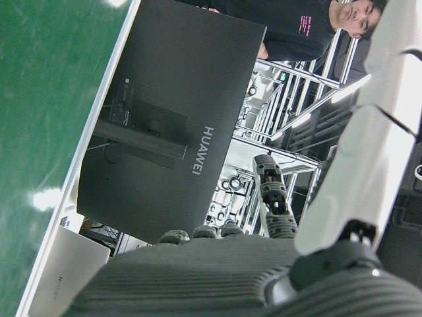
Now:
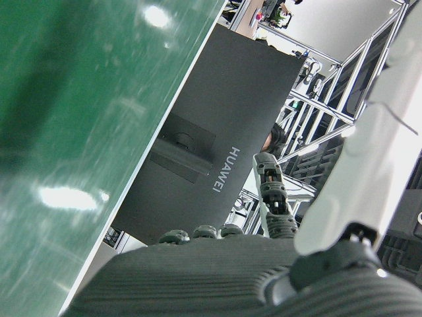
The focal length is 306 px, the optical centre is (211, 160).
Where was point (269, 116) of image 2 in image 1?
[239, 90]
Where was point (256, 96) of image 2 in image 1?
[222, 69]
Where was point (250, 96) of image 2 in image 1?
[215, 71]
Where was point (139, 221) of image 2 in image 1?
[124, 216]
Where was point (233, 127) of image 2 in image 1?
[203, 106]
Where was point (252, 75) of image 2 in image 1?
[214, 48]
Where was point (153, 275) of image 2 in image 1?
on the gripper
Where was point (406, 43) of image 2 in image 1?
on the gripper
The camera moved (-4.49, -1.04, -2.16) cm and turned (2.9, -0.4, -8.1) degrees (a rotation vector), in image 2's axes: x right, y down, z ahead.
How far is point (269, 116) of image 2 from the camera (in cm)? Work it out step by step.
Match in image 1: (239, 90)
Lens distortion: small
With the camera's turn undone = (239, 90) rotated by (-2.9, 0.4, 8.1) degrees = (249, 111)
Parallax in x = 249 - 269 = -20 px
Pixels from centre = 249 - 211 = 38 px
Depth = (focal length * move right - pixels from centre * move ahead) / parallax = (306 * (-4.49) - 38 * (-2.16)) / (-20) = (-1373.94 - (-82.08)) / (-20) = -1291.86 / (-20) = 64.6 cm
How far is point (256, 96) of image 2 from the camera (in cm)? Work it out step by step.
Match in image 1: (222, 69)
Lens distortion: small
With the camera's turn undone = (222, 69) rotated by (-2.9, 0.4, 8.1) degrees = (235, 88)
Parallax in x = 235 - 256 = -21 px
Pixels from centre = 235 - 211 = 24 px
Depth = (focal length * move right - pixels from centre * move ahead) / parallax = (306 * (-4.49) - 24 * (-2.16)) / (-21) = (-1373.94 - (-51.84)) / (-21) = -1322.1 / (-21) = 63.0 cm
